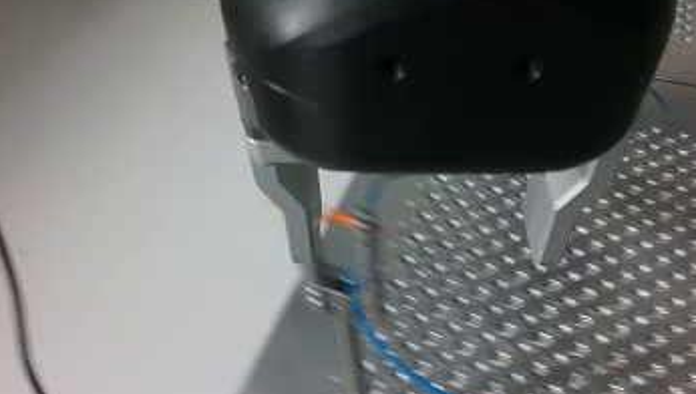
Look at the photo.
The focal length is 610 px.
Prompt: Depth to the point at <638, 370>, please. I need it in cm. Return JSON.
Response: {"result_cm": 32.5}

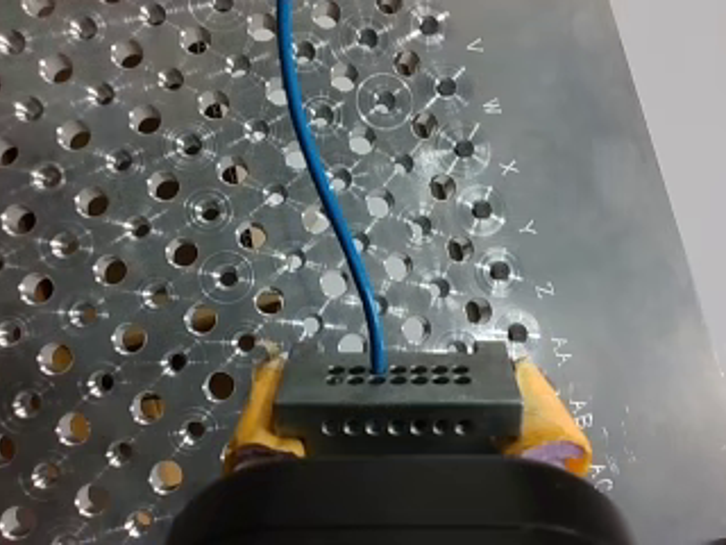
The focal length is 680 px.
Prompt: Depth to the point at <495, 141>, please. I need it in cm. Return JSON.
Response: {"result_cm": 21.5}

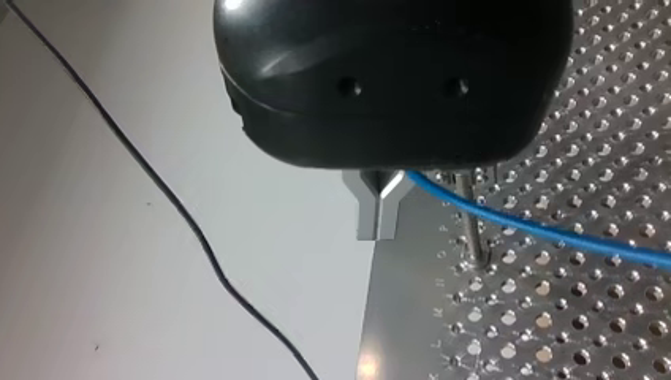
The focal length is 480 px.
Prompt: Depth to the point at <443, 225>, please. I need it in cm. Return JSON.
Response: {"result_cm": 34.1}

